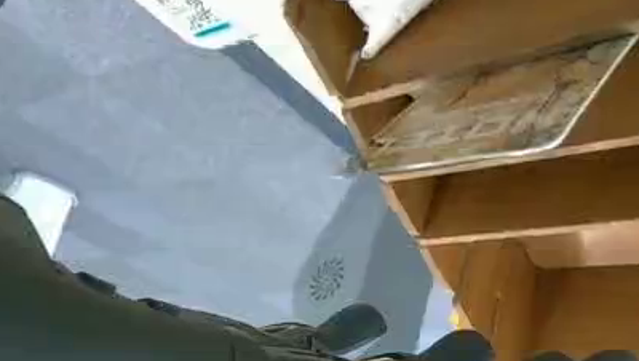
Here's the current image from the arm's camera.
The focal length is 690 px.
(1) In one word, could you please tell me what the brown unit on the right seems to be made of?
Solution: Wood
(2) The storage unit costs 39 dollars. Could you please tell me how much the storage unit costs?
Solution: 39 dollars
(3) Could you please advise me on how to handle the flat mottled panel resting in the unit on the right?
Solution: Hold it gently by its edges.
(4) Find which of the spot at (507, 104) and the spot at (365, 87) lies farther from the camera.
Solution: the spot at (365, 87)
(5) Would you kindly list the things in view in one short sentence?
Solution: There is a brown unit with compartments, a mottled flat panel, a grey surface, some white items and part of a dark gripper.
